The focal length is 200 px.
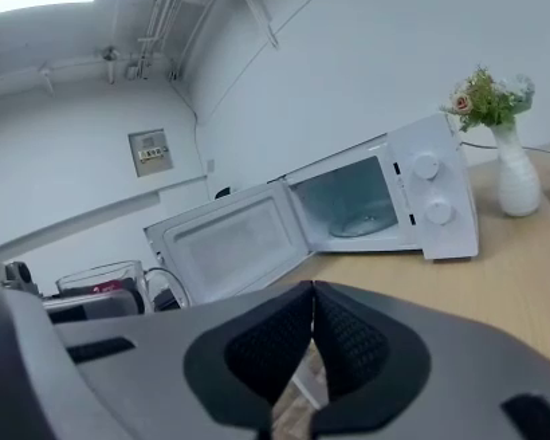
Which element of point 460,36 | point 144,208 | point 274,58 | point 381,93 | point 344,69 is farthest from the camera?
point 144,208

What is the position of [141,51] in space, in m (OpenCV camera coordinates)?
(-1.781, -1.957, 1.835)

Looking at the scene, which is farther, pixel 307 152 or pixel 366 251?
pixel 307 152

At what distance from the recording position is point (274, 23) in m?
1.200

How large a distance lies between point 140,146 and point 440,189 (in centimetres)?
305.3

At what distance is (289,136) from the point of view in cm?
156.3

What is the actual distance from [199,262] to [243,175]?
74.53 inches

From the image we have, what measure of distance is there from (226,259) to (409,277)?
0.400 meters

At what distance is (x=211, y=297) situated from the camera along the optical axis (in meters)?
0.467

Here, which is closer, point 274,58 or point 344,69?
point 344,69

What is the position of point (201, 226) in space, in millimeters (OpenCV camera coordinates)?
(-169, 16, 472)

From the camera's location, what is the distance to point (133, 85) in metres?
2.253

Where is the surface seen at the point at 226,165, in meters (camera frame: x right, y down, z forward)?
(-0.622, -0.658, 2.472)

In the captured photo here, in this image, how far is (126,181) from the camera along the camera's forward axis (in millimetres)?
2294

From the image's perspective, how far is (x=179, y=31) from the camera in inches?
72.68

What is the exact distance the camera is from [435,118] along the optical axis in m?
0.210

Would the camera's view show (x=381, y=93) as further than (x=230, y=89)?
No

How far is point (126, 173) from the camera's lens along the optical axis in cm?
229.3

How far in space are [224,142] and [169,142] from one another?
34.71 inches

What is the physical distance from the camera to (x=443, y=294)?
0.799 feet

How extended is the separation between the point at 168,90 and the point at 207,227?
3.111 metres

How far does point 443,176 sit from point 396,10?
1180 millimetres

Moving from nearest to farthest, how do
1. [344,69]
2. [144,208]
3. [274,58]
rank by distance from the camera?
[344,69] → [274,58] → [144,208]
